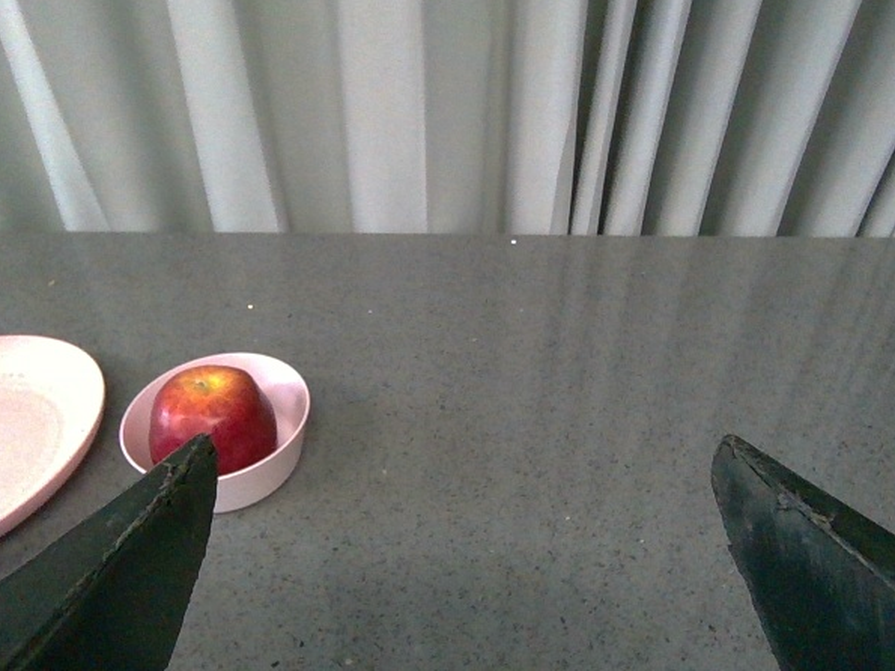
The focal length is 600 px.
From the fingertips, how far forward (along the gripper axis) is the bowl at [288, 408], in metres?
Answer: I'd say 0.263 m.
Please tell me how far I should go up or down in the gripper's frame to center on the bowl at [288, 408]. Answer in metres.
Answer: The up/down offset of the bowl at [288, 408] from the tool axis, in the gripper frame, is 0.202 m down.
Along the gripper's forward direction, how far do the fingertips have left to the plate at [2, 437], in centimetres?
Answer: 24.7 cm ahead.
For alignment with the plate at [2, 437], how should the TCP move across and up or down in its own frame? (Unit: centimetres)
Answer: It's 30.4 cm left and 21.6 cm down in the gripper's frame.
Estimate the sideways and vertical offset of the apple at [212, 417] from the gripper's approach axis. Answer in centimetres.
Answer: The sideways and vertical offset from the gripper's axis to the apple at [212, 417] is 12.9 cm left and 15.9 cm down.
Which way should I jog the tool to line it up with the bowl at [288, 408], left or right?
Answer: Left.
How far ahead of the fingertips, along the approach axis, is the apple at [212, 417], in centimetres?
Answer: 20.1 cm along the approach axis.
